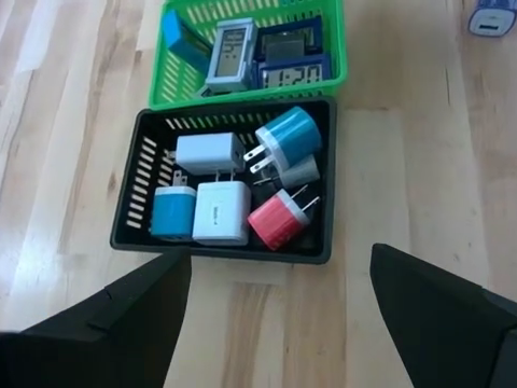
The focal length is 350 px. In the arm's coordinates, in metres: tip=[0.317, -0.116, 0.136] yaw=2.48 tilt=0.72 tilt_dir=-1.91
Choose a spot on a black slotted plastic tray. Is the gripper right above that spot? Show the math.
Black slotted plastic tray: at (136, 184)
Where the gripper would land: (323, 289)
Gap right in the picture ~ -0.133 m
Gap up in the picture ~ 0.078 m
Picture right, in the arm's axes = (cos(yaw), sin(yaw)) = (cos(2.48), sin(2.48)) = (-0.789, 0.614)
Picture up, in the arm's axes = (-sin(yaw), cos(yaw)) = (-0.614, -0.789)
Move = gap right * picture right + gap up * picture up = -0.133 * (-0.789, 0.614) + 0.078 * (-0.614, -0.789) = (0.057, -0.143) m
Target = tip + move = (0.317, -0.116) + (0.057, -0.143) = (0.374, -0.259) m
Length of the move = sqrt(0.057**2 + (-0.143)**2) = 0.154 m
Lined up (within 0.02 m)? 0.154 >= 0.02, so no
